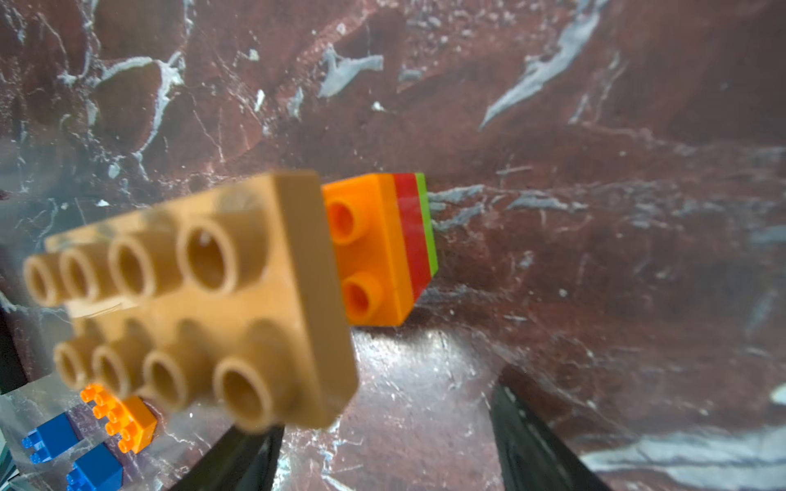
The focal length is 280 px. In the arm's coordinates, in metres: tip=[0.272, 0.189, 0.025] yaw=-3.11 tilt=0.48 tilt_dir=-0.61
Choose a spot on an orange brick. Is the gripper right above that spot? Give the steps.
Orange brick: at (361, 205)
Spot straight below the gripper: (404, 369)
Error right in the picture ≈ 0.003 m
Error up in the picture ≈ 0.063 m
Picture right, in the arm's axes = (cos(yaw), sin(yaw)) = (cos(-3.11), sin(-3.11)) = (-1.000, -0.032)
Picture up, in the arm's axes = (-sin(yaw), cos(yaw)) = (0.032, -1.000)
Move = error right × picture right + error up × picture up = 0.003 × (-1.000, -0.032) + 0.063 × (0.032, -1.000) = (-0.001, -0.063) m
Target = tip + move = (0.272, 0.189) + (-0.001, -0.063) = (0.271, 0.126) m
Length of the move = √((-0.001)² + (-0.063)²) = 0.063 m
Lined up (within 0.02 m)? 0.063 ≥ 0.02, so no
